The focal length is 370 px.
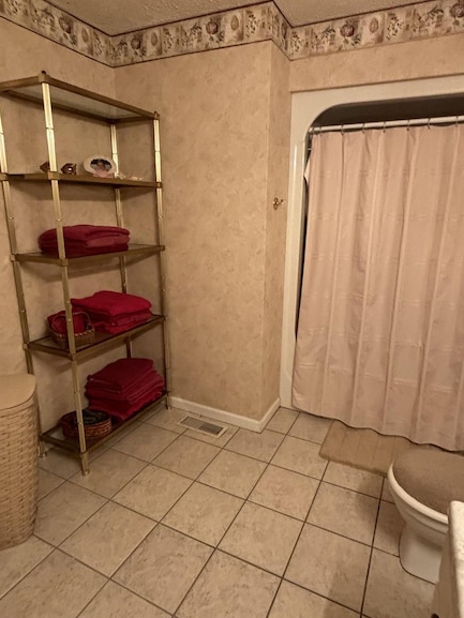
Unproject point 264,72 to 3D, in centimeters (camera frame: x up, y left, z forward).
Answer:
(114, -16, 173)

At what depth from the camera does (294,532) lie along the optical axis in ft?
5.04

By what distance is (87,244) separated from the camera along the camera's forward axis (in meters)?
1.74

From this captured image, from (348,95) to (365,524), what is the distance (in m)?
2.05

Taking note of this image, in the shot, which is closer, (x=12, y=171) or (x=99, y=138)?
(x=12, y=171)

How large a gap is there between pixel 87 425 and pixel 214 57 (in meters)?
2.00

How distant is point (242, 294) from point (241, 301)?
0.04 meters

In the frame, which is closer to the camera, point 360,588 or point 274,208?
point 360,588

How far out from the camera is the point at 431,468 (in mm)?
1344

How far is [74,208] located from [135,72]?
2.76ft

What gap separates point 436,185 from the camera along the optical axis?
1752 mm

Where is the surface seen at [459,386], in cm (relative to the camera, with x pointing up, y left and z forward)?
(-40, -119, 187)

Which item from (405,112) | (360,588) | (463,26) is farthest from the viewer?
(405,112)

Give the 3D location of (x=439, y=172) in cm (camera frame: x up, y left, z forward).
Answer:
(67, -102, 173)

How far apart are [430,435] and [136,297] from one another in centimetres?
182

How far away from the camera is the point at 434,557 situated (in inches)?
51.5

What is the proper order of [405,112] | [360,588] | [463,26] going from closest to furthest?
1. [360,588]
2. [463,26]
3. [405,112]

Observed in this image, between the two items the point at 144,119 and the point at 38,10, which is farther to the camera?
the point at 144,119

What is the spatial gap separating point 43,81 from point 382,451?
7.73 feet

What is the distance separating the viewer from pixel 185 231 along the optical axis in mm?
2116

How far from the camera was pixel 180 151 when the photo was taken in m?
2.03

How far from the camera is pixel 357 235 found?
1.99 m

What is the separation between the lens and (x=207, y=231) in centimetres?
206
